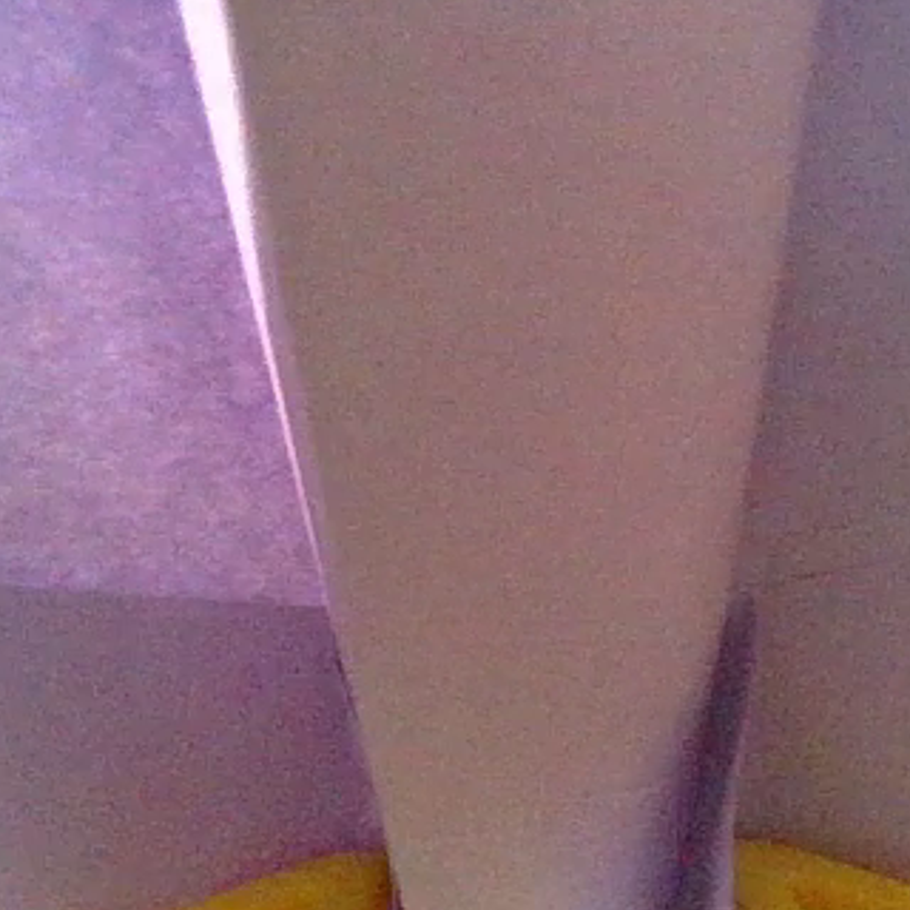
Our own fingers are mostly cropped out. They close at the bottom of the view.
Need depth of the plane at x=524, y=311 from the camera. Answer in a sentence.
I'd estimate 3.0 inches.
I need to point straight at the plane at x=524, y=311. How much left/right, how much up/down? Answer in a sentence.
The offset is 0.1 inches left and 2.0 inches up.
